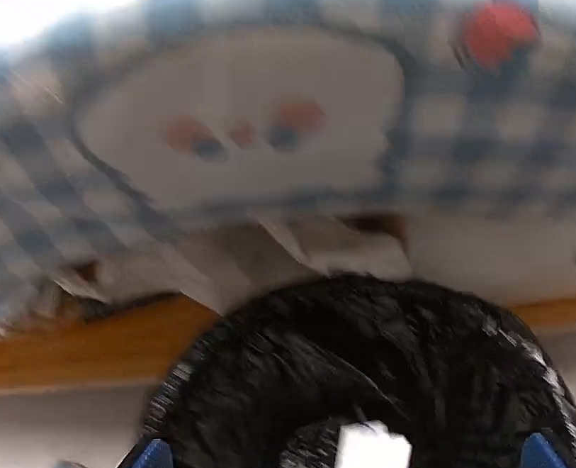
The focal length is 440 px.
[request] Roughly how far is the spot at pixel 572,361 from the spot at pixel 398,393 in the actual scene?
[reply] 31.0 centimetres.
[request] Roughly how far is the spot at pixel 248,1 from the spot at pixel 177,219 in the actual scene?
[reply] 9.7 centimetres.
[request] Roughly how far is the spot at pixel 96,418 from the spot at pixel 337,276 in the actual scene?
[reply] 40.5 centimetres.
